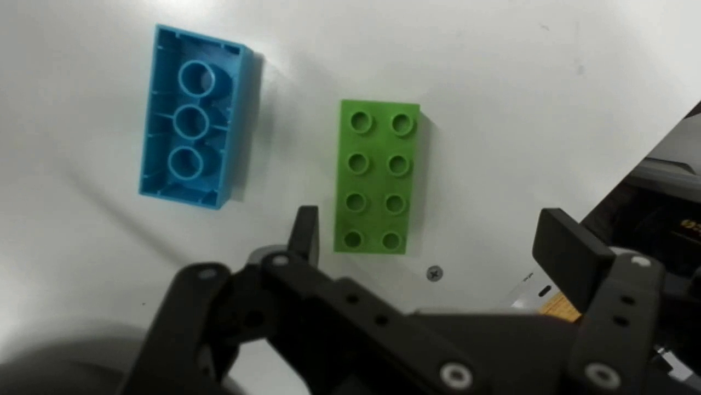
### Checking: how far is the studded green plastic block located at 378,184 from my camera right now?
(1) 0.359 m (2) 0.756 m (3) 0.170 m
3

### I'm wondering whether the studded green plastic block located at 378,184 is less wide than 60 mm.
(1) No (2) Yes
2

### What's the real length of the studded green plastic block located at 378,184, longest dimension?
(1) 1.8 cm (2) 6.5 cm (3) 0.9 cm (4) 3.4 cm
2

